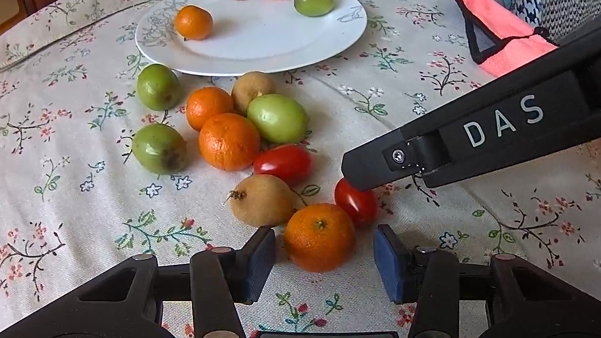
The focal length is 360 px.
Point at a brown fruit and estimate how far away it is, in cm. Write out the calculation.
Position in the image: (262, 200)
Endpoints: (229, 202), (293, 199)
Size in the image = sqrt((293 - 229)^2 + (202 - 199)^2) = 64 px
Real size ≈ 3.0 cm
Depth = focal length * real size / size in the image = 360 * 3.0 / 64 = 16.9 cm
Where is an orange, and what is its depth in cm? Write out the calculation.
Position in the image: (320, 239)
Endpoints: (283, 237), (355, 237)
Size in the image = 355 - 283 = 72 px
Real size ≈ 3.1 cm
Depth = focal length * real size / size in the image = 360 * 3.1 / 72 = 15.5 cm
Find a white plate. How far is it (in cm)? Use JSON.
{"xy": [249, 55], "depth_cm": 26.5}
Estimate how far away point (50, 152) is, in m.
0.195
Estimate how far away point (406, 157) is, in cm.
12.5
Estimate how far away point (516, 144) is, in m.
0.074
